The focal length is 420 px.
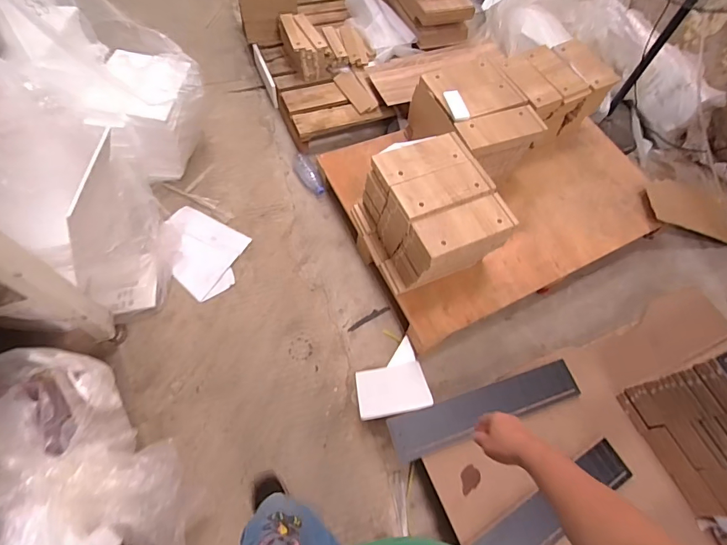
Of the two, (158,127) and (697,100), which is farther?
(697,100)

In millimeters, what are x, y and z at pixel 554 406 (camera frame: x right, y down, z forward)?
(555, 385, 1200)

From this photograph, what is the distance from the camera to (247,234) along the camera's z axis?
4.939 ft

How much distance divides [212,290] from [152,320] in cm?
19.6

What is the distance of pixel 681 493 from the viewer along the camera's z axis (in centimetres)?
108.6

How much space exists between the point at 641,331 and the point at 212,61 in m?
2.013

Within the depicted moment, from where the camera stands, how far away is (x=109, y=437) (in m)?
0.905

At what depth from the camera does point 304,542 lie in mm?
696

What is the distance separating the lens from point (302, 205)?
5.206 feet

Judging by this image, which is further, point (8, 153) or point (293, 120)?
point (293, 120)

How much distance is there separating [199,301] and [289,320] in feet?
0.975

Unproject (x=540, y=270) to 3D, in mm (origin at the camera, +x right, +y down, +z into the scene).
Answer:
(607, -10, 1401)

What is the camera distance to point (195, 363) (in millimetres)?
1316

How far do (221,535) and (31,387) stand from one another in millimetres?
582

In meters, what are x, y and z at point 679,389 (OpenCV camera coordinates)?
(0.778, 0.284, 1.004)

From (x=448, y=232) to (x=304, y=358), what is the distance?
1.977 ft

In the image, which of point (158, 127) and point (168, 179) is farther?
point (168, 179)

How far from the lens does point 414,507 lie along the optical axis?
116.9cm

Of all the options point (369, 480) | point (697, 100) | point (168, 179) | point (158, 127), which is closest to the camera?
point (369, 480)

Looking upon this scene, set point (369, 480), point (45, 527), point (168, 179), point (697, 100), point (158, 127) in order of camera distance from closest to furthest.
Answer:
point (45, 527) < point (369, 480) < point (158, 127) < point (168, 179) < point (697, 100)

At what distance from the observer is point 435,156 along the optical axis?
4.023 ft

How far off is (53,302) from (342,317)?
77.3 cm

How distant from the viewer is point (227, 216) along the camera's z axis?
151.8 centimetres
